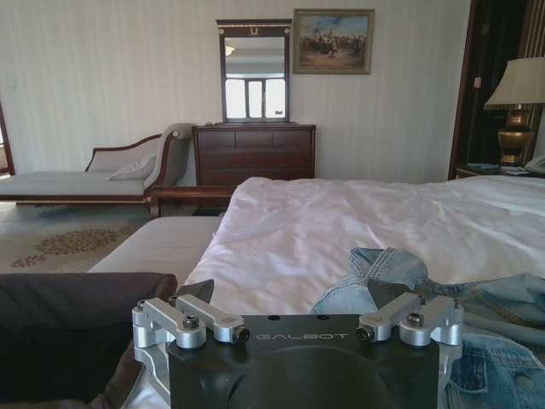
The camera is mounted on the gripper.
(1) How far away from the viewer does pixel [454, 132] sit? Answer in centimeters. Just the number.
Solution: 361.6
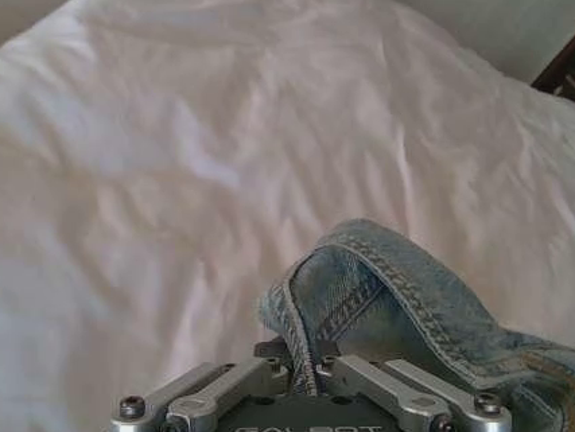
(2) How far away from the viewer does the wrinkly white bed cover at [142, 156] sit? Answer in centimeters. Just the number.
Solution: 45.4
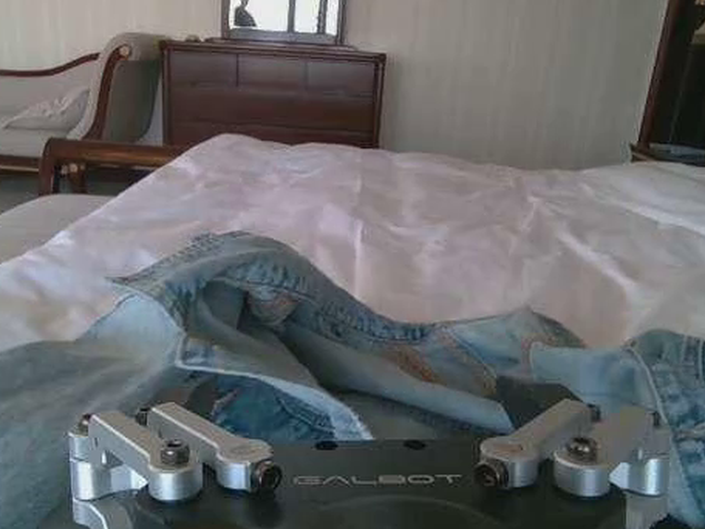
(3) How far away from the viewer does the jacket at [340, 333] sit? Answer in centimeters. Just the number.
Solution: 56.9
